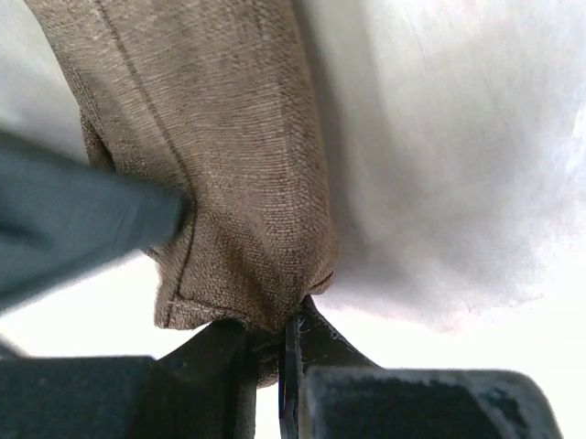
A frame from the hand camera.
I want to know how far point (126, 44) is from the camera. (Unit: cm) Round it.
approximately 11 cm
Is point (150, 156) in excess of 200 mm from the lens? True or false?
false
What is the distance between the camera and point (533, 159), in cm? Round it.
approximately 10 cm
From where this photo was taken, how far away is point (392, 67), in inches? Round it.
approximately 4 in
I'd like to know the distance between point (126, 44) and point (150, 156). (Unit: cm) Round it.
approximately 3 cm
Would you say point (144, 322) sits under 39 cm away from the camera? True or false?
true
